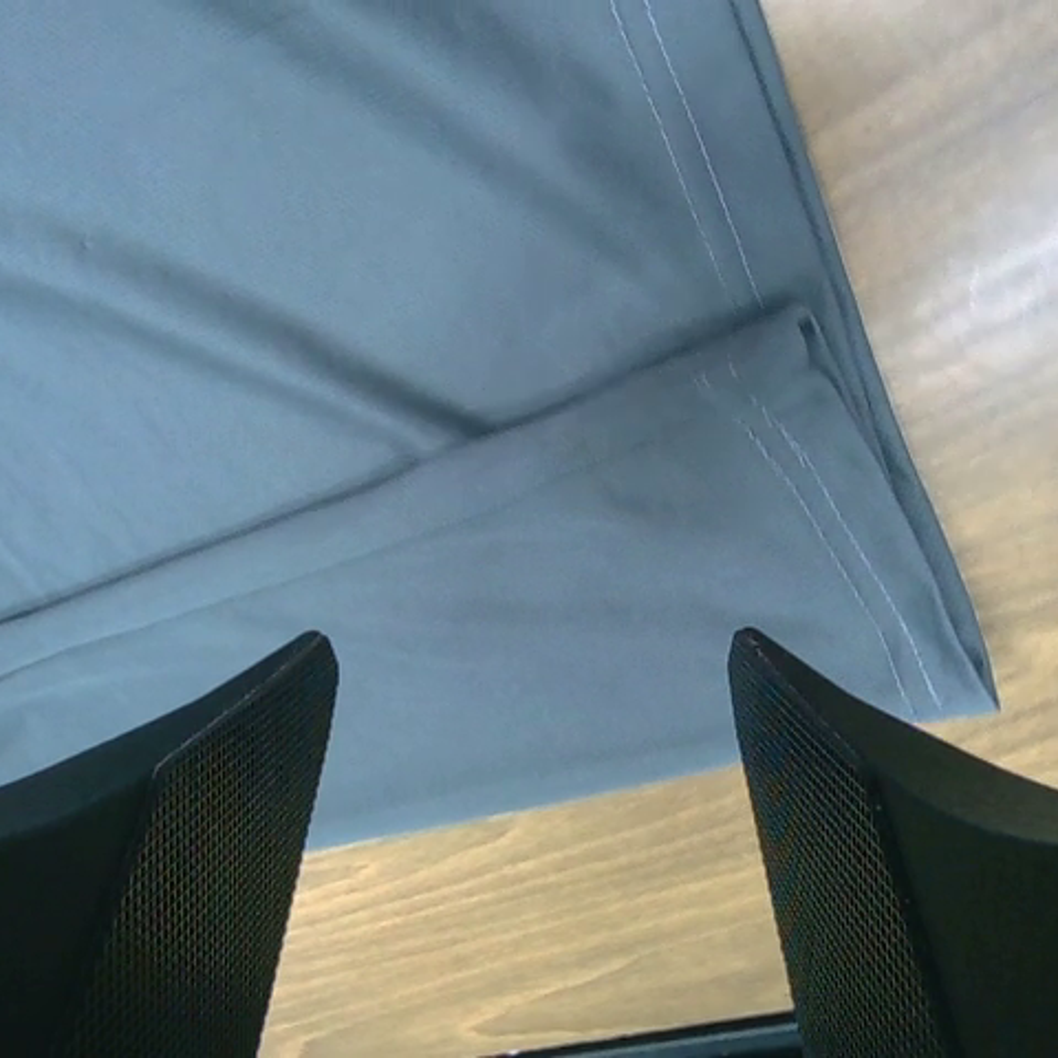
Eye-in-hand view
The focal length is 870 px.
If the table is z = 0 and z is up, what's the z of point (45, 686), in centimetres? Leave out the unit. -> 0.0
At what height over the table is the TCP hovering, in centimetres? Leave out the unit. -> 7.7
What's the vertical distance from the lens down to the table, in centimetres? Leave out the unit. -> 19.3
